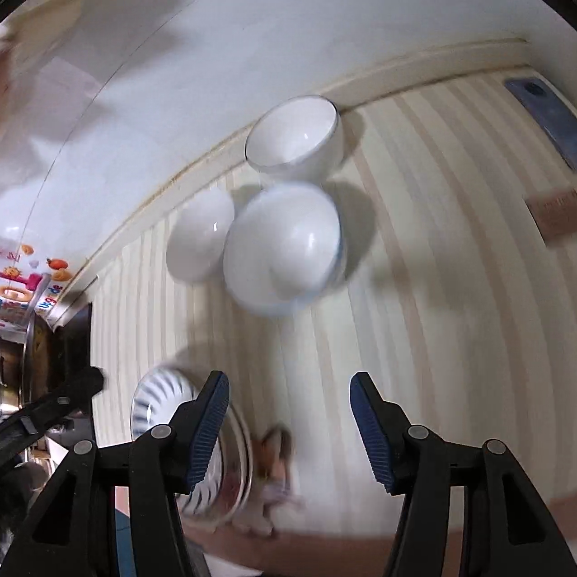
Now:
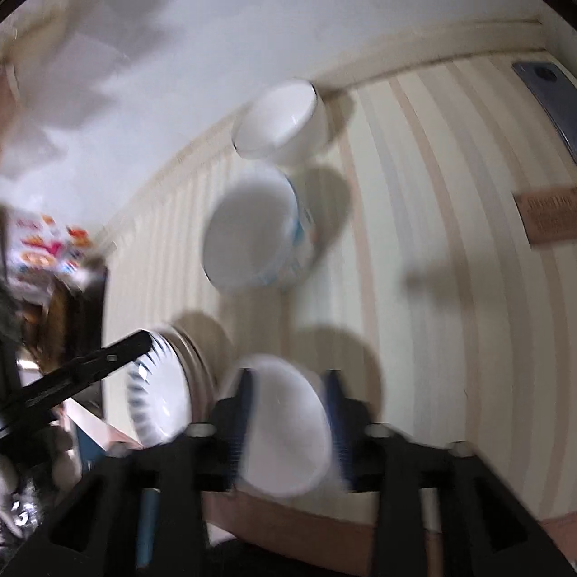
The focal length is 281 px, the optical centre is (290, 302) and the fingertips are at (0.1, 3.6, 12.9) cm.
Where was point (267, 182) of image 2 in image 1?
[298, 192]
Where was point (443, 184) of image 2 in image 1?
[463, 194]
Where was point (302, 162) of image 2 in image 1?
[320, 178]
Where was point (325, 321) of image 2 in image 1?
[364, 336]
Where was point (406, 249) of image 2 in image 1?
[440, 260]
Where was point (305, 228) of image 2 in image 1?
[343, 240]
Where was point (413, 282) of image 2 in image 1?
[451, 290]
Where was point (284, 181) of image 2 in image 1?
[318, 191]
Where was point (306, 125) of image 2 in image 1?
[330, 138]
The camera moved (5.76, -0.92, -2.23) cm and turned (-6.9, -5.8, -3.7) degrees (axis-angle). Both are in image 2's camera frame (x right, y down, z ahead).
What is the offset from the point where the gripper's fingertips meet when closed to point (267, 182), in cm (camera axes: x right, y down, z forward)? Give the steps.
Same point in image 1: (298, 192)
Lens distortion: small
Corrected for the turn = (298, 192) rotated by (6.9, 5.8, 3.7) degrees = (337, 151)
Shift in x = 337 - 267 = 70 px
Pixels from centre = 337 - 290 = 47 px
Depth = (focal length * move right - pixels from centre * move ahead) / shift = (281 * 5.76 - 47 * (-2.23)) / 70 = (1618.56 - (-104.81)) / 70 = 1723.37 / 70 = 24.6 cm
Right of the camera: about -2.1 cm
Down from the camera: about -11.3 cm
Offset = (right, down, depth) - fingertips = (-2.1, -11.3, 24.6) - (0.1, 3.6, 12.9) = (-2.2, -14.9, 11.7) cm
Between the fingers? no
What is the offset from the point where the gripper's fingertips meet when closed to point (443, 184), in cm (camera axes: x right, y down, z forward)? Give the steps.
Same point in image 1: (463, 194)
Lens distortion: too large to triangulate
Depth: about 20.9 cm
Right of the camera: about 13.8 cm
Down from the camera: about -10.7 cm
Offset = (right, down, depth) - fingertips = (13.8, -10.7, 20.9) - (0.1, 3.6, 12.9) = (13.7, -14.3, 8.0) cm
Between the fingers? no
